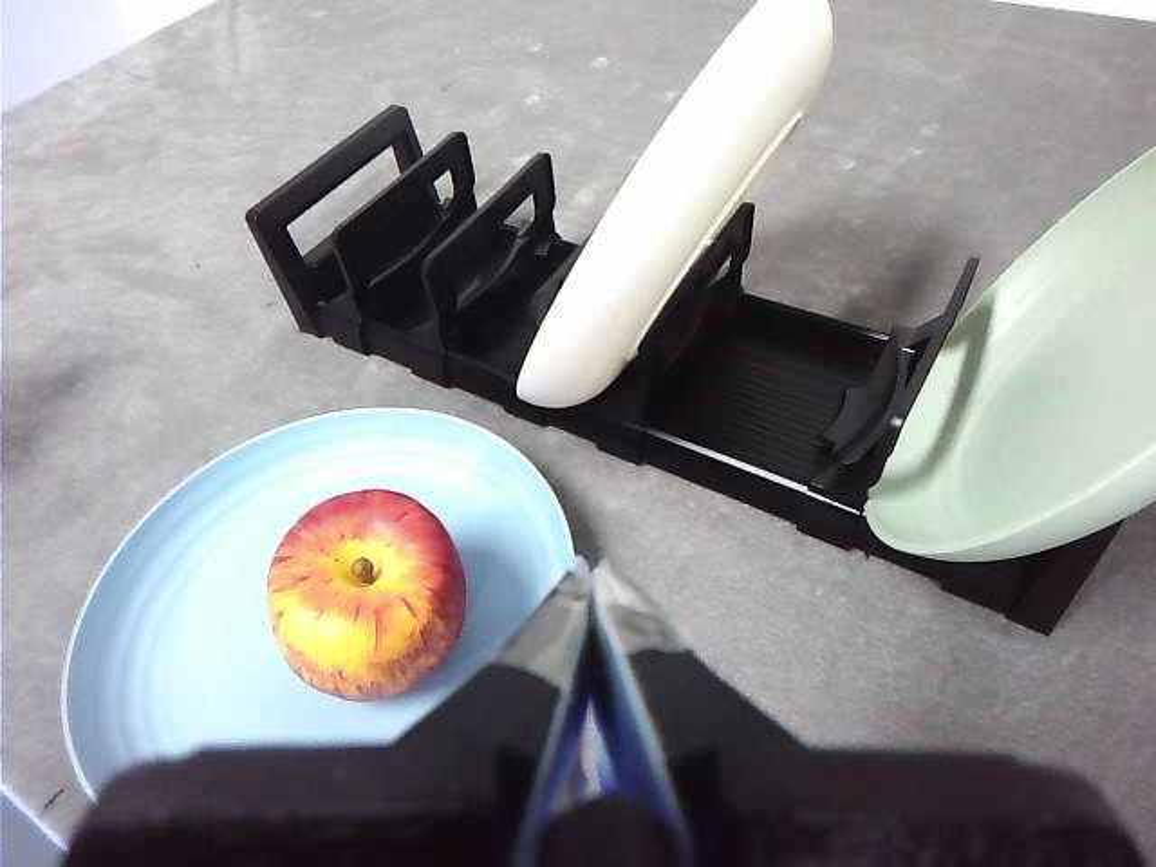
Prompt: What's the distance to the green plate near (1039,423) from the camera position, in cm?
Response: 30.9 centimeters or so.

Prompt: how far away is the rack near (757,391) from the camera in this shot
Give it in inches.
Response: Depth: 15.7 inches.

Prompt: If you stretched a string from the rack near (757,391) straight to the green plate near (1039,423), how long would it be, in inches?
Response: Just about 5.0 inches.

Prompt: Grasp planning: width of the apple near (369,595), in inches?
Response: I'd say 2.6 inches.

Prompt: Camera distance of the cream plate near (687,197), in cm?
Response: Looks like 25.0 centimeters.

